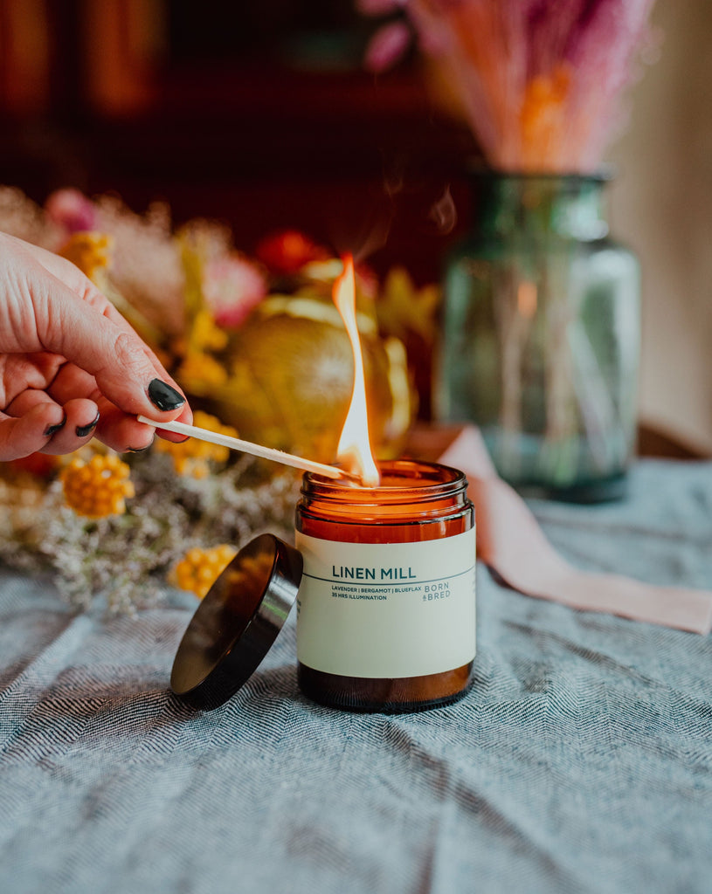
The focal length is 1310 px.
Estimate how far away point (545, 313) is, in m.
0.83
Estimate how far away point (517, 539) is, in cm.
69.4
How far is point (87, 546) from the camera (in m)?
0.66
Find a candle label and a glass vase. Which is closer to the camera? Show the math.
Candle label: pixel (386, 606), depth ≈ 50.6 cm
Glass vase: pixel (544, 335), depth ≈ 83.6 cm
Compare the depths: 50.6 < 83.6
Answer: candle label
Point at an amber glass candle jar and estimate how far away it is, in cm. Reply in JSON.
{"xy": [387, 590], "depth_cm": 50.5}
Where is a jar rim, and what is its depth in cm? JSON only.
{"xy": [397, 488], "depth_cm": 50.7}
